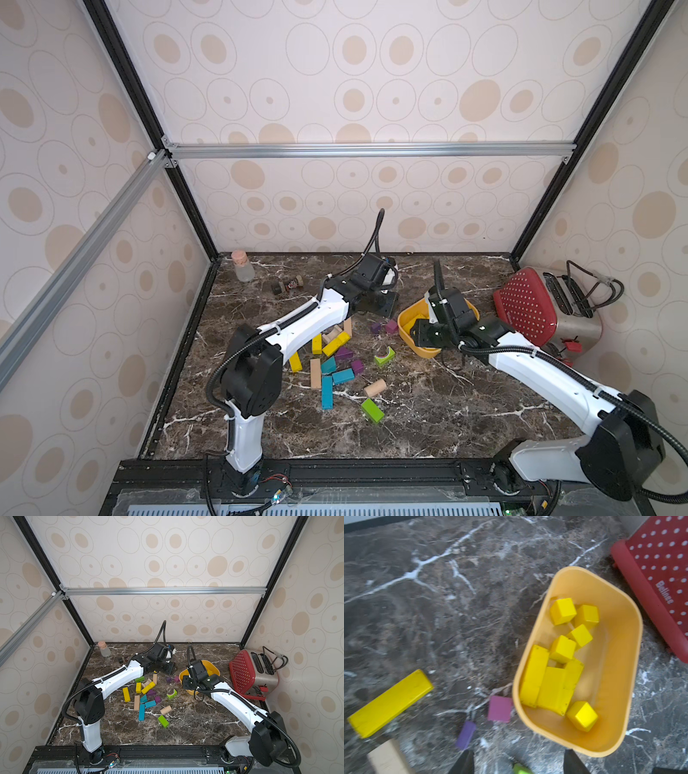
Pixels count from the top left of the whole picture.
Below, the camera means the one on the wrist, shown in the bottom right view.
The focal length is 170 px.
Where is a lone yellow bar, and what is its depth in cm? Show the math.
Location: (390, 703)
Opposite edges: (383, 693), (398, 715)
Span in the image = √((398 - 383)² + (715 - 693)²) = 27 px
Actual span ≈ 3.2 cm
Depth = focal length · actual span / span in the image = 170 · 3.2 / 27 = 20.1 cm
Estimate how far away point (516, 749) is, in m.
0.249
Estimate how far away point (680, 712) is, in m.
0.338
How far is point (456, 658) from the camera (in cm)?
25.7
